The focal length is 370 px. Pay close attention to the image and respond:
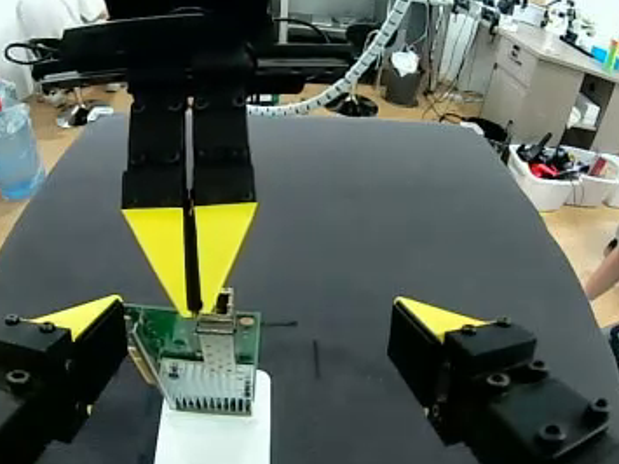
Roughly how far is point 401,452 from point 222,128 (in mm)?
265

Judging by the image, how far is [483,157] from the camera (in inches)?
21.46

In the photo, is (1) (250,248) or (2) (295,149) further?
(2) (295,149)

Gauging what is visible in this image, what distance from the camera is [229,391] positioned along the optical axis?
0.203m

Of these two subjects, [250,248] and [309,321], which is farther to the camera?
[250,248]

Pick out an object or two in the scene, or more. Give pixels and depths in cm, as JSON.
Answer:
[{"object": "circuit board", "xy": [196, 356], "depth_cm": 17.0}]

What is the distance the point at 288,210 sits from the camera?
423 millimetres

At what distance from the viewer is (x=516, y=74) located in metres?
1.564

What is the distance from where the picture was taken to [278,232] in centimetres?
39.6

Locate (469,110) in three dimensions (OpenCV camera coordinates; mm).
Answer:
(1203, -827, 2407)

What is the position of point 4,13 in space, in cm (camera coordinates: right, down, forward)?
(-202.3, -139.3, 147.6)

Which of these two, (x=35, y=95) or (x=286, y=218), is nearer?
(x=286, y=218)

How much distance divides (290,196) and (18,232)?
0.336 metres

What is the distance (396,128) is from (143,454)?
56.1cm

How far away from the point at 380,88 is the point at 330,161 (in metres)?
2.322

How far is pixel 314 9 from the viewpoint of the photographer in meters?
2.307

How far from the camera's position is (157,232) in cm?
13.2

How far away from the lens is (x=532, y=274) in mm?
382
